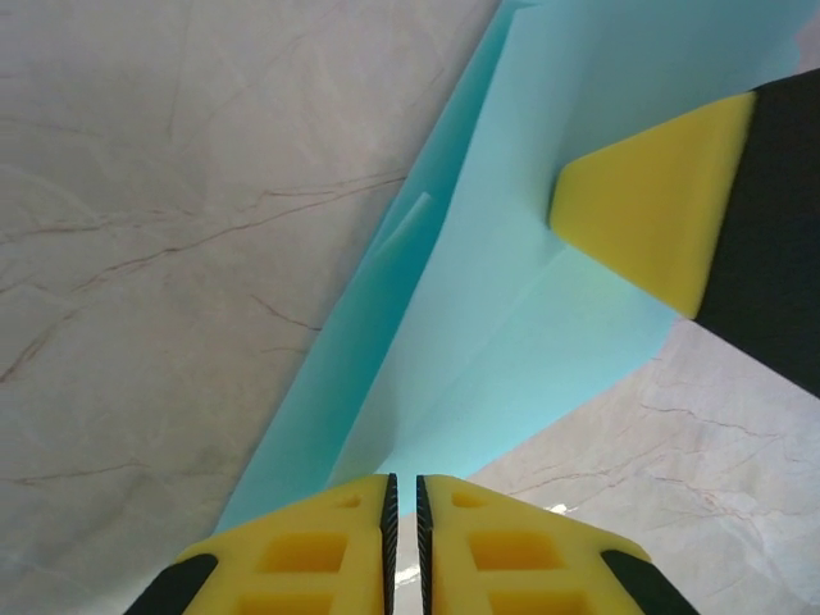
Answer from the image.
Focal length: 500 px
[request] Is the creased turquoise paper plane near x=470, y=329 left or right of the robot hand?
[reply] right
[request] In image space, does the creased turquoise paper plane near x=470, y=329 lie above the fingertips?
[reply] yes
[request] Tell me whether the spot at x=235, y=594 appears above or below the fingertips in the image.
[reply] below
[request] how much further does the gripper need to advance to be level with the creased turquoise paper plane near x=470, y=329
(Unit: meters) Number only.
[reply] 0.027
